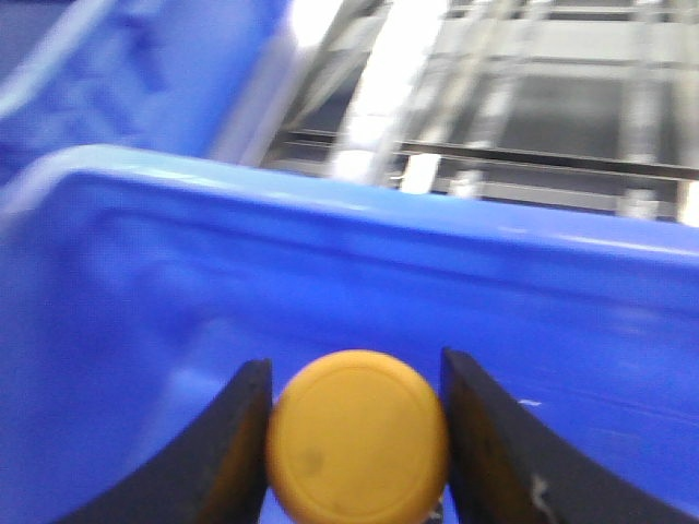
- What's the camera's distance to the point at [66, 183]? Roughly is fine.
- 23 centimeters
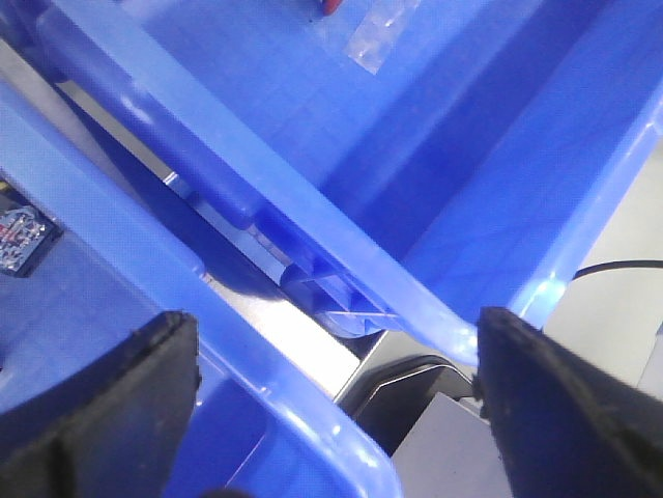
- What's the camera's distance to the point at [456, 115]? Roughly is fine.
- 42 centimeters
